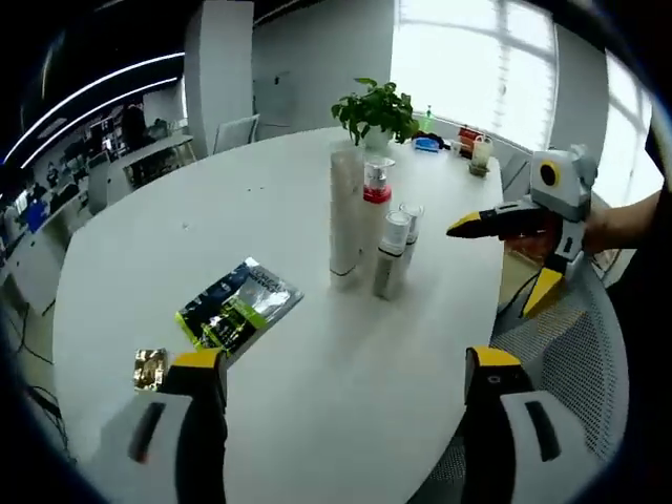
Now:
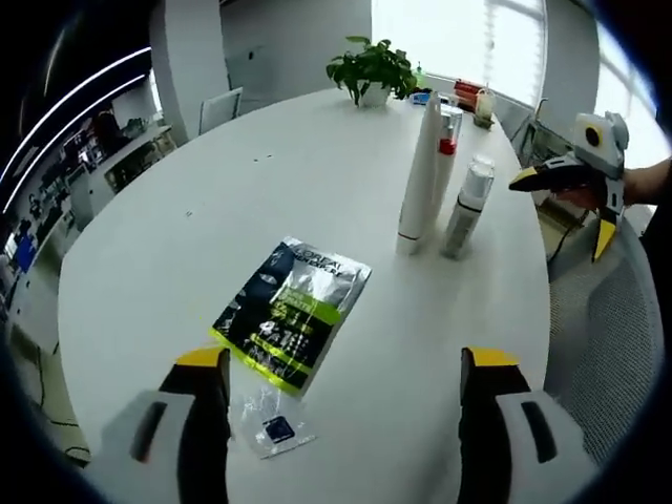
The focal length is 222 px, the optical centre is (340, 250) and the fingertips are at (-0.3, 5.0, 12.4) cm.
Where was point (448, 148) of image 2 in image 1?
[376, 197]
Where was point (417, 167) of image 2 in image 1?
[334, 213]
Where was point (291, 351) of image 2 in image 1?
[224, 340]
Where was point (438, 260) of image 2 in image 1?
[369, 297]
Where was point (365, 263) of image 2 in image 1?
[301, 288]
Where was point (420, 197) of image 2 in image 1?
[340, 239]
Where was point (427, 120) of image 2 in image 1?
[343, 170]
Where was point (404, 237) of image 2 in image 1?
[333, 272]
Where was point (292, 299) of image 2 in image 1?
[237, 305]
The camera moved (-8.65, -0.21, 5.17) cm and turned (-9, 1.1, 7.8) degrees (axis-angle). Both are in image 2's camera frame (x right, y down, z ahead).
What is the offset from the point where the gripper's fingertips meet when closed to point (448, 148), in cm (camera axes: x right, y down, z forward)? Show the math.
In image 1: (376, 197)
Lens distortion: too large to triangulate
Depth by eye ≈ 19.6 cm
Right of the camera ≈ 11.5 cm
Down from the camera ≈ -10.8 cm
From the fingertips = (right, down, depth) - fingertips = (11.5, -10.8, 19.6) - (-0.3, 5.0, 12.4) = (11.8, -15.8, 7.2) cm
Is that point where the fingertips would close? no
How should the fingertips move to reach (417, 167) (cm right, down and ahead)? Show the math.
In image 1: (334, 213)
Lens distortion: too large to triangulate
Depth by eye ≈ 17.3 cm
Right of the camera ≈ 6.6 cm
Down from the camera ≈ -7.2 cm
From the fingertips = (right, down, depth) - fingertips = (6.6, -7.2, 17.3) - (-0.3, 5.0, 12.4) = (6.9, -12.2, 4.9) cm
Is that point where the fingertips would close? no
